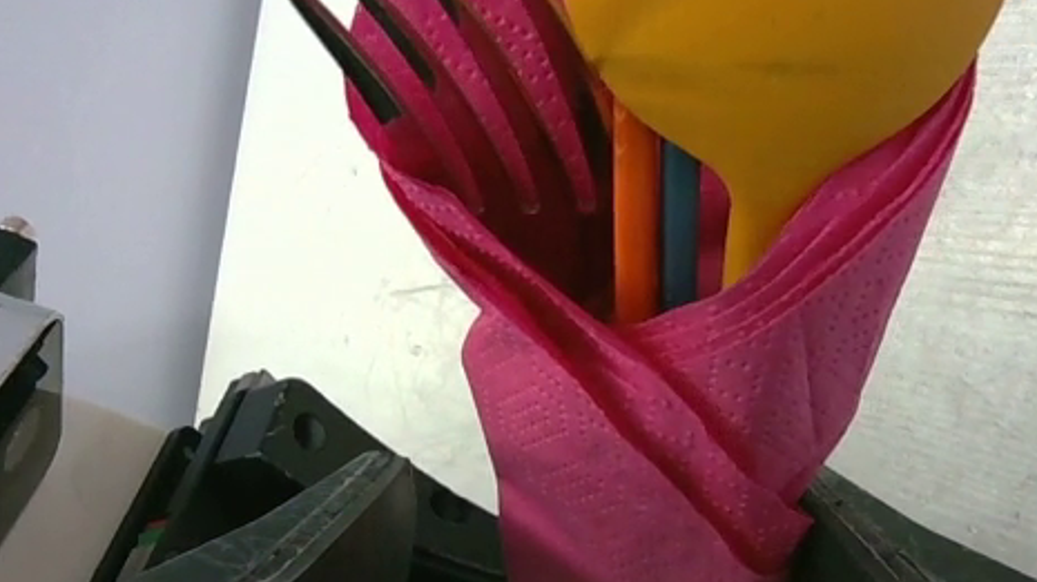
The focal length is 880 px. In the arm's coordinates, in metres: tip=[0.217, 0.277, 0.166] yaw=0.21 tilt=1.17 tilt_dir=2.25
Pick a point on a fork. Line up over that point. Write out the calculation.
Fork: pixel (531, 204)
Where the gripper would land: (982, 451)
Gap right in the picture ≈ 0.034 m (measured in the arm's xy plane; from this camera angle, the point appears left of the landing spot)
Gap up in the picture ≈ 0.032 m
Picture right, in the arm's axes = (cos(yaw), sin(yaw)) = (cos(0.21), sin(0.21)) = (0.978, 0.208)
Picture up, in the arm's axes = (-sin(yaw), cos(yaw)) = (-0.208, 0.978)
Move = gap right × picture right + gap up × picture up = 0.034 × (0.978, 0.208) + 0.032 × (-0.208, 0.978) = (0.027, 0.038) m
New position = tip + move = (0.217, 0.277) + (0.027, 0.038) = (0.244, 0.315) m
Length of the move = √(0.027² + 0.038²) = 0.047 m
Lined up before moving (within 0.02 m)? 0.047 ≥ 0.02, so no
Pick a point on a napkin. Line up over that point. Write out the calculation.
Napkin: pixel (661, 444)
Where the gripper would land: (982, 451)
Gap right in the picture ≈ 0.042 m (measured in the arm's xy plane; from this camera angle, the point appears left of the landing spot)
Gap up in the picture ≈ 0.003 m
Picture right, in the arm's axes = (cos(yaw), sin(yaw)) = (cos(0.21), sin(0.21)) = (0.978, 0.208)
Picture up, in the arm's axes = (-sin(yaw), cos(yaw)) = (-0.208, 0.978)
Move = gap right × picture right + gap up × picture up = 0.042 × (0.978, 0.208) + 0.003 × (-0.208, 0.978) = (0.040, 0.012) m
New position = tip + move = (0.217, 0.277) + (0.040, 0.012) = (0.257, 0.289) m
Length of the move = √(0.040² + 0.012²) = 0.042 m
Lined up before moving (within 0.02 m)? 0.042 ≥ 0.02, so no
